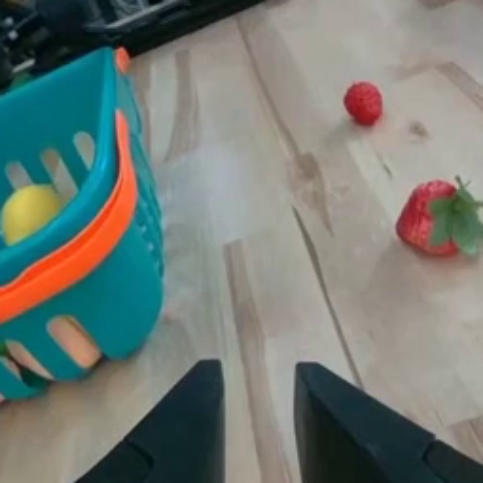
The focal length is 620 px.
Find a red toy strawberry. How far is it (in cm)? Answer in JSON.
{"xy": [438, 226], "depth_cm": 26.7}
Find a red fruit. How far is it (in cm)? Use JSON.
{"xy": [362, 97], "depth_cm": 38.5}
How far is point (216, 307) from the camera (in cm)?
31.4
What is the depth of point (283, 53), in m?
0.54
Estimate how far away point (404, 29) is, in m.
0.48
